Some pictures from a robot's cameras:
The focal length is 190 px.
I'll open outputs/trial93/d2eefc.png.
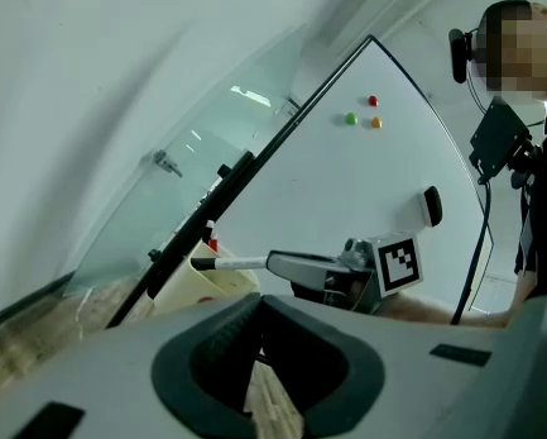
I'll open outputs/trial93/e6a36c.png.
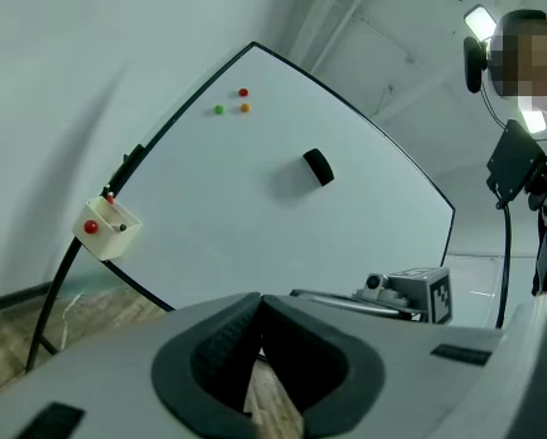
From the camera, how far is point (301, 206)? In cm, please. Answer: The depth is 54.8 centimeters.
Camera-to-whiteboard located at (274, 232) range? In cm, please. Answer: Maybe 52.4 centimeters.
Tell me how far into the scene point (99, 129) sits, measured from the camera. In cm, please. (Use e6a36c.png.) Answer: 61.7 centimeters or so.
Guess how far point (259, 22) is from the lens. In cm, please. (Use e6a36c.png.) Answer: It's about 117.1 centimeters away.
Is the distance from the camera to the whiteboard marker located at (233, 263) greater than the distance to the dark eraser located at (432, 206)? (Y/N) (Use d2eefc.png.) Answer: N
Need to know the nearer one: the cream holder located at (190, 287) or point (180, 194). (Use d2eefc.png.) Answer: The cream holder located at (190, 287), I think.
